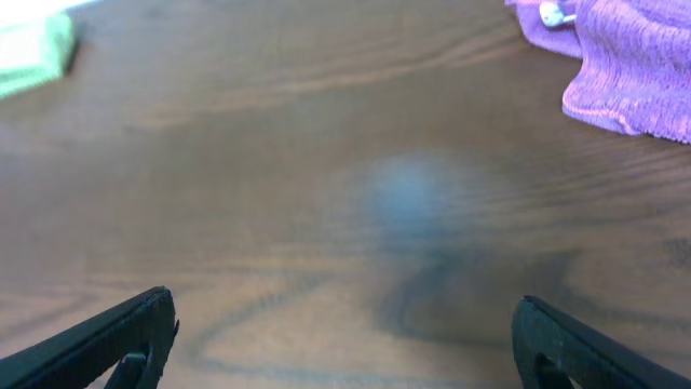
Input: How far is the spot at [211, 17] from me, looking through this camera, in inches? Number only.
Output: 18.2
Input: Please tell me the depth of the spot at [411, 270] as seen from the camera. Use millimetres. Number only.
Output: 230
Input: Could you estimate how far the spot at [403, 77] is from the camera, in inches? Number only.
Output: 12.6
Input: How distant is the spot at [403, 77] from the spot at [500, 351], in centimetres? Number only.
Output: 23.4
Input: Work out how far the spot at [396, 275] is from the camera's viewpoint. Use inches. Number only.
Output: 9.1
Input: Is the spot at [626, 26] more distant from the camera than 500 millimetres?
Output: no
